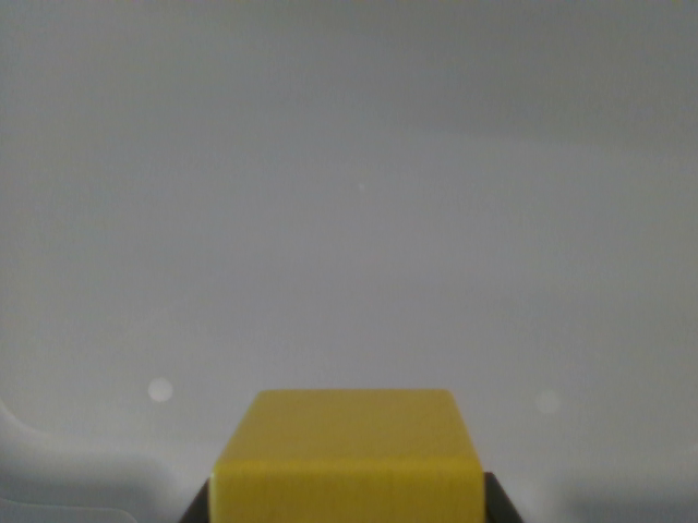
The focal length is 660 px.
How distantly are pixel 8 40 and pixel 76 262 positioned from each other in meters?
0.15

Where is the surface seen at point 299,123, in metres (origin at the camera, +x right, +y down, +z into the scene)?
(-0.034, -0.091, 0.420)

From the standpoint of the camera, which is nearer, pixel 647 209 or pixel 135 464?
pixel 647 209

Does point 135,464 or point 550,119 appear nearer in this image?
point 550,119

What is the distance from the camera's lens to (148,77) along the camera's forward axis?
0.42 meters

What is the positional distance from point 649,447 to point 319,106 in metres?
0.30

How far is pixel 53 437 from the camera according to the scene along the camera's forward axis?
17.40 inches

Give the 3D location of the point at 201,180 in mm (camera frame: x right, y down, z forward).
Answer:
(-97, -56, 426)

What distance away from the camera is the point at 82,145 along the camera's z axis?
16.87 inches

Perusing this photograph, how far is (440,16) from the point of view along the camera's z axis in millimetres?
411

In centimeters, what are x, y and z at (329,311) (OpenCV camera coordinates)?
(-1.5, 2.7, 42.7)

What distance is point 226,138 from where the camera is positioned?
1.388 feet

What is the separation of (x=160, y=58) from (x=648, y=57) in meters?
0.30

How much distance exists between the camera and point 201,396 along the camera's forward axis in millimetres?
435

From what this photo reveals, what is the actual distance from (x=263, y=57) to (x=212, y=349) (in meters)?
0.19

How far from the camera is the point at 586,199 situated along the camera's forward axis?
1.358 ft

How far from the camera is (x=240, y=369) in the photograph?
1.418 ft

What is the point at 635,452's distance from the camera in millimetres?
423

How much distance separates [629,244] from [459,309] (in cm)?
11.1

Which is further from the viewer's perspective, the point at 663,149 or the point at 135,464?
the point at 135,464

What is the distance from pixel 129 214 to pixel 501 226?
0.777 ft
